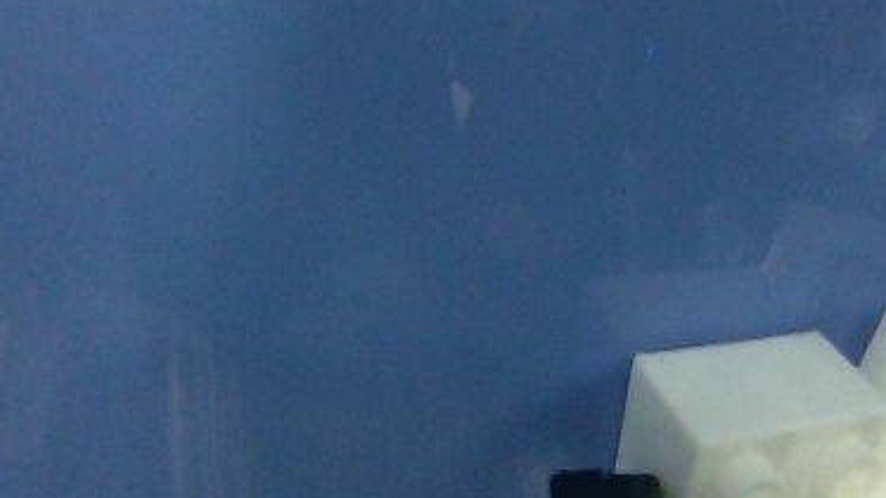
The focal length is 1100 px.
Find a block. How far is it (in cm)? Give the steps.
Location: (756, 435)
Opposite edges: (618, 446), (878, 471)
Span in the image = √((878 - 618)² + (471 - 446)²) = 261 px
True span ≈ 3.6 cm
Distance = focal length · true span / span in the image = 1100 · 3.6 / 261 = 15.2 cm
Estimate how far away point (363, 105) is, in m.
0.13
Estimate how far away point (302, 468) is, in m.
0.15
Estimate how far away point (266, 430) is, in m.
0.14
